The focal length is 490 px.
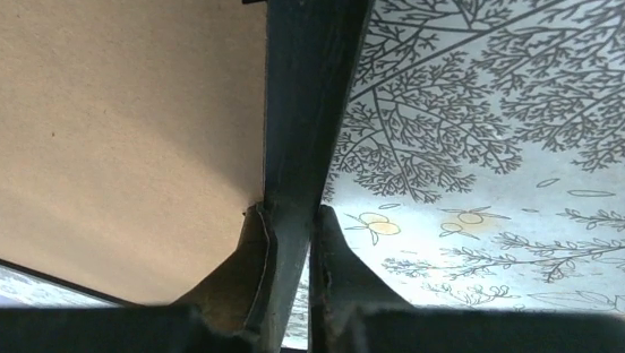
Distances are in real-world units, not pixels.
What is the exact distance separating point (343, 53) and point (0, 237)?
33.5 centimetres

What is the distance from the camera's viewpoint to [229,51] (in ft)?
0.330

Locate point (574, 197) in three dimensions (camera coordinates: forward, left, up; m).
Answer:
(0.118, -0.062, -0.005)

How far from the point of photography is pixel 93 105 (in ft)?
0.444

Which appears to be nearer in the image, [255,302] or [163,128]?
[255,302]

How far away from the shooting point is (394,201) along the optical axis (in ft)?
0.469

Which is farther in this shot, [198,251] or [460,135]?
[198,251]

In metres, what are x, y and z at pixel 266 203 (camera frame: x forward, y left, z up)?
(0.136, 0.013, -0.007)

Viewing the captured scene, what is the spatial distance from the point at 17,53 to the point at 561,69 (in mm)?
127

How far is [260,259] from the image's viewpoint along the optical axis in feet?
0.325

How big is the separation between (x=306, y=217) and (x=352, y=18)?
62 mm

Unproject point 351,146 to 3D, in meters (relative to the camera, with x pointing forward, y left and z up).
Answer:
(0.125, -0.010, 0.008)

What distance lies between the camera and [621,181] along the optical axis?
108 mm

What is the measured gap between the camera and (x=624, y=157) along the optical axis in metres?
0.101

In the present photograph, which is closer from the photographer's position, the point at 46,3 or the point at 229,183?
the point at 46,3

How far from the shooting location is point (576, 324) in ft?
0.108

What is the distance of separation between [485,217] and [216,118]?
7.8 centimetres

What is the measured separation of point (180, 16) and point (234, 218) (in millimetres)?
94

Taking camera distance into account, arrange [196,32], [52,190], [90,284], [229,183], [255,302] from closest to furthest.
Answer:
1. [255,302]
2. [196,32]
3. [229,183]
4. [52,190]
5. [90,284]

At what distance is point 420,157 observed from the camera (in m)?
0.120

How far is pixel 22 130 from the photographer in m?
0.163

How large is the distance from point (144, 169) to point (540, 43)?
12.7 centimetres

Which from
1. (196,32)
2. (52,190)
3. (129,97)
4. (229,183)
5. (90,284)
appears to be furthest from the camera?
(90,284)
